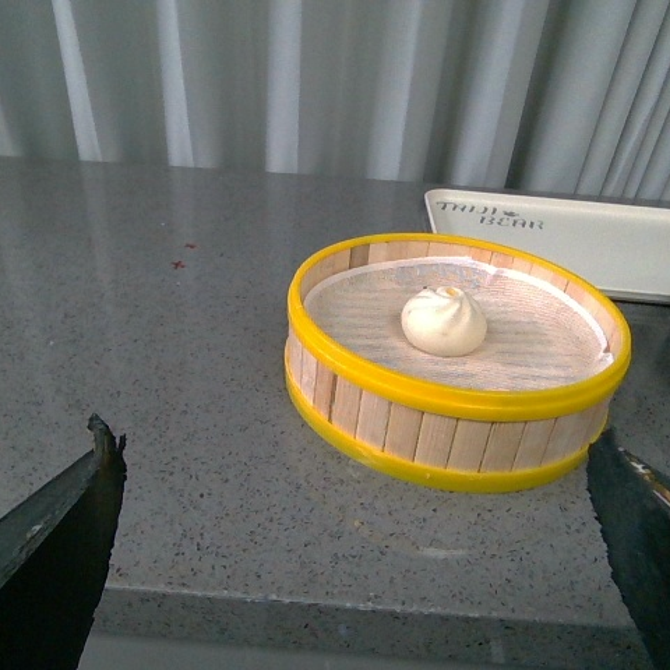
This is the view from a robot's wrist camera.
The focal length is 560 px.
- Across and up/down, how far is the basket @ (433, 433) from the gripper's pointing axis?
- right 6.1 centimeters / down 11.9 centimeters
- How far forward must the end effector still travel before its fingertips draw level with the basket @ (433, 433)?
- 15.4 centimeters
